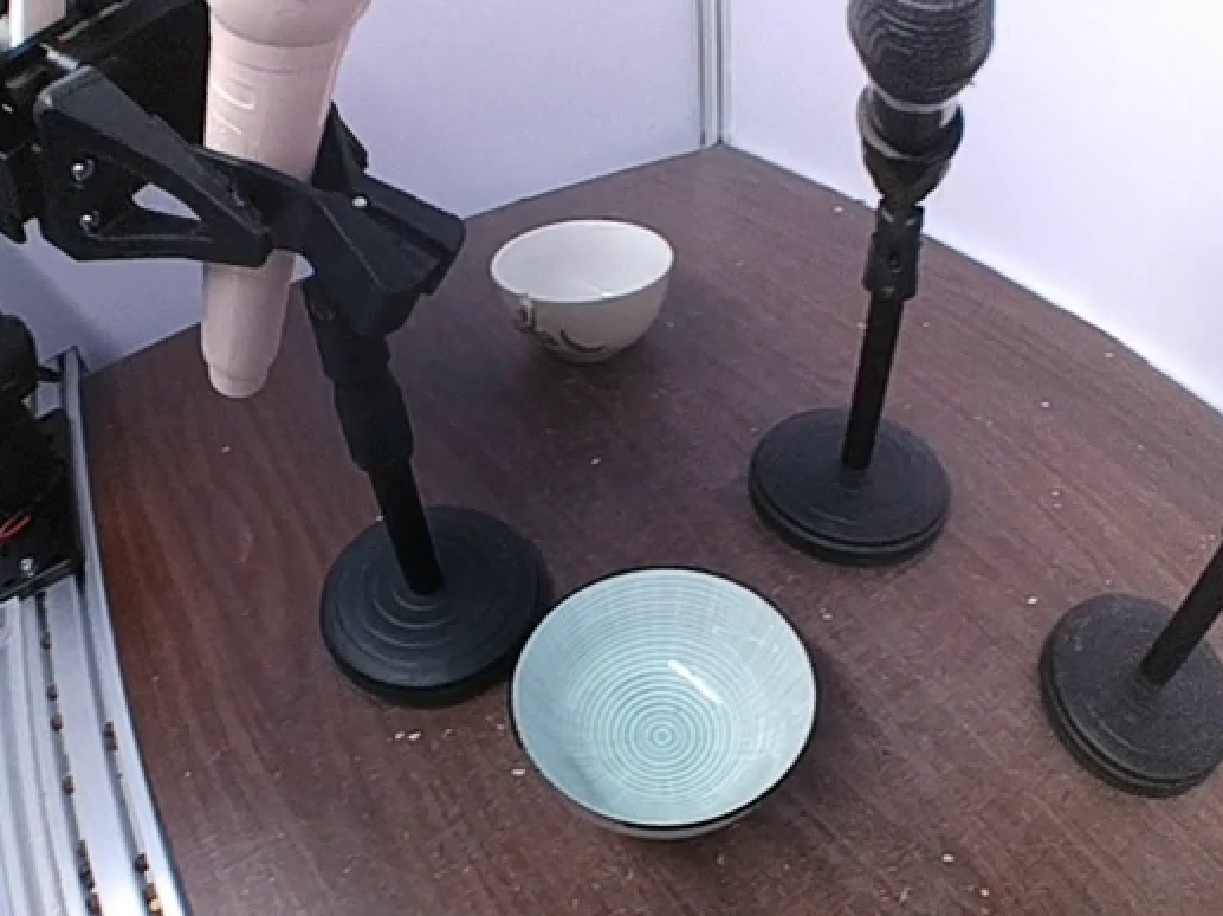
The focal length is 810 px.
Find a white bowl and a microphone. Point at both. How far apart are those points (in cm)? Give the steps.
White bowl: at (663, 701), depth ≈ 32.0 cm
Microphone: at (280, 34), depth ≈ 15.8 cm
Offset across the image ≈ 21.5 cm
Depth offset = 32.0 − 15.8 = 16.2 cm
Straight-line distance = √(offset across the image² + depth offset²) = √(21.5² + 16.2²) = 26.9 cm
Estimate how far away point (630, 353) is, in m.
0.528
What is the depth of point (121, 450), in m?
0.509
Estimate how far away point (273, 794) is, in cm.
32.5
